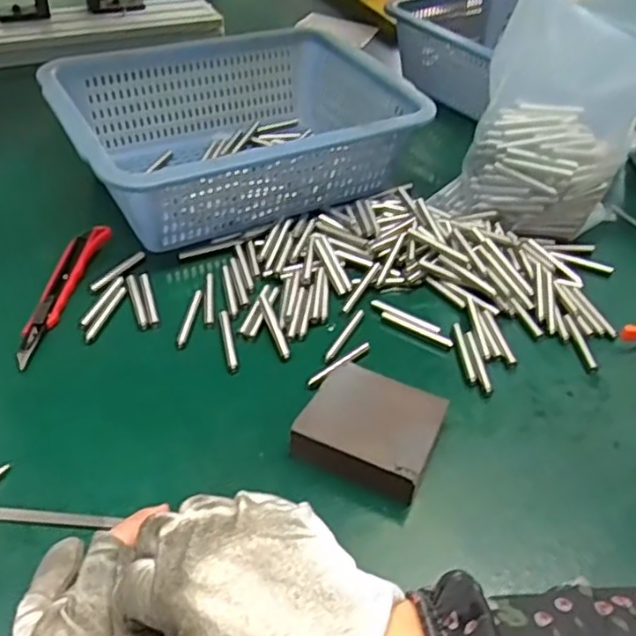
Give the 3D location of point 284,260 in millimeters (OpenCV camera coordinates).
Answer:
(-28, -48, 557)

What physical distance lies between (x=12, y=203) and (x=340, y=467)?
2.394 ft

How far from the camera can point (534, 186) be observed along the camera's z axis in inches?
22.46

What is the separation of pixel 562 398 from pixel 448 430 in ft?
0.312

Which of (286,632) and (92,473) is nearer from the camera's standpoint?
(286,632)

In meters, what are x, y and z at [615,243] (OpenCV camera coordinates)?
(0.288, -0.072, 0.644)

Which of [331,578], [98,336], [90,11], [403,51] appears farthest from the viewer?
[90,11]

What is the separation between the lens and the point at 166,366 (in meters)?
0.469

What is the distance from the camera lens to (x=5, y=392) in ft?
1.452

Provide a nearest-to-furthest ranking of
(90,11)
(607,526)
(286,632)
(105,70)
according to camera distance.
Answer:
(286,632), (607,526), (105,70), (90,11)

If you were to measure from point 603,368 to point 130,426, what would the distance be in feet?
1.114

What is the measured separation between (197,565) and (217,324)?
0.898 feet

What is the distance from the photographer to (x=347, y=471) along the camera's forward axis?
41.2cm

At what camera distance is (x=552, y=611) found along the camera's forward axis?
252 mm

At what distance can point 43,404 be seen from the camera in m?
0.435

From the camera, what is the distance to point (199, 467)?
410mm

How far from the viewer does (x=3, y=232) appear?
94.0cm

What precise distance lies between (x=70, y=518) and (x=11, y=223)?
2.245ft

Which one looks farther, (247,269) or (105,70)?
(105,70)

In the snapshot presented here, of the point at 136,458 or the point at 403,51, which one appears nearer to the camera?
the point at 136,458

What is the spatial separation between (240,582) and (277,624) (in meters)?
0.020

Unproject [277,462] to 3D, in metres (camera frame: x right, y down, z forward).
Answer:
(-0.025, 0.091, 0.418)

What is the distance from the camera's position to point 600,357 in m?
0.506
